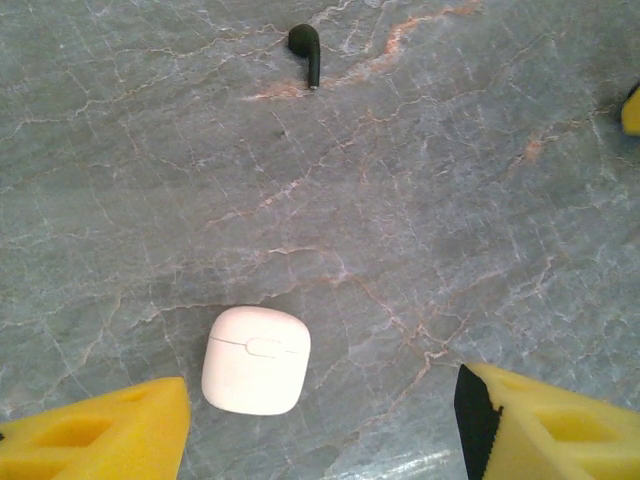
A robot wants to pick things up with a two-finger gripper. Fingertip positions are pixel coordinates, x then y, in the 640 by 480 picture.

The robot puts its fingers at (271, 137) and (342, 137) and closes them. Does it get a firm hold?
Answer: No

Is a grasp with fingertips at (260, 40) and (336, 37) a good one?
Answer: Yes

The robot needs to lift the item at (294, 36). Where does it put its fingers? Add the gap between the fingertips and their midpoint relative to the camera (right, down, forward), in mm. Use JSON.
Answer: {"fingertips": [[250, 39], [347, 45]], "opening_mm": 54, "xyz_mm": [-8, -106, 210]}

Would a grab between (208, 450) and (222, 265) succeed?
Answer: Yes

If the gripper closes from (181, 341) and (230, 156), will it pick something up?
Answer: No

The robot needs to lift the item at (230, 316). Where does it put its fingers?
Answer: [[178, 348], [323, 364]]

